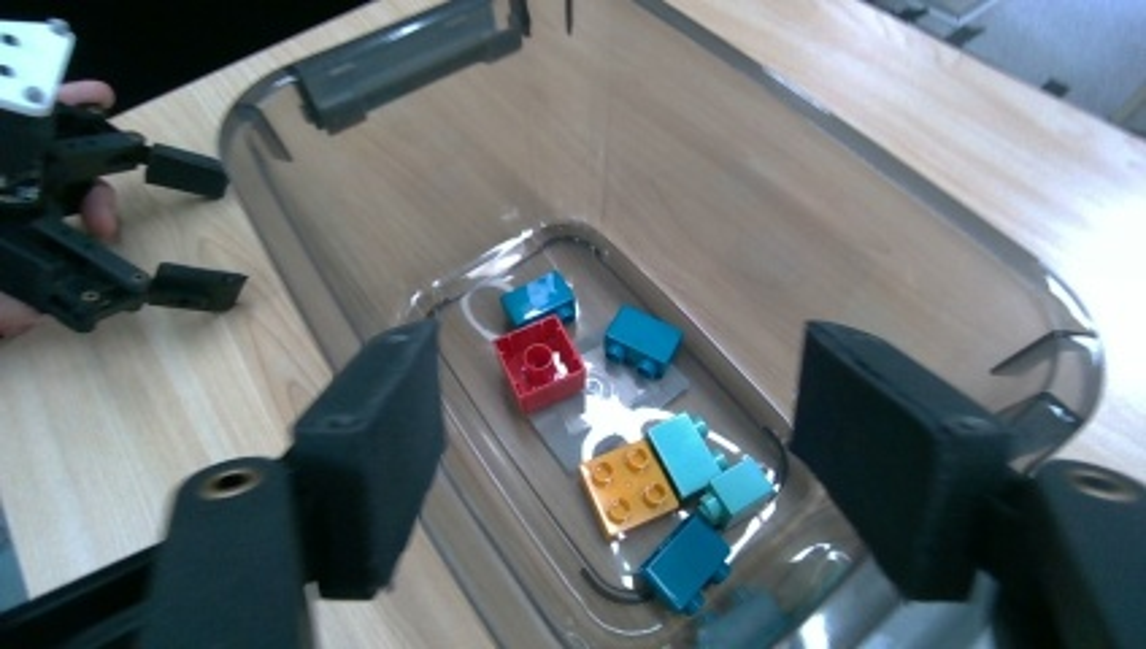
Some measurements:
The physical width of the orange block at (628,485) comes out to 3.0 centimeters.
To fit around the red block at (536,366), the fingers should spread 3.5 centimeters.
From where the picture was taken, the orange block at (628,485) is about 24.1 centimeters away.
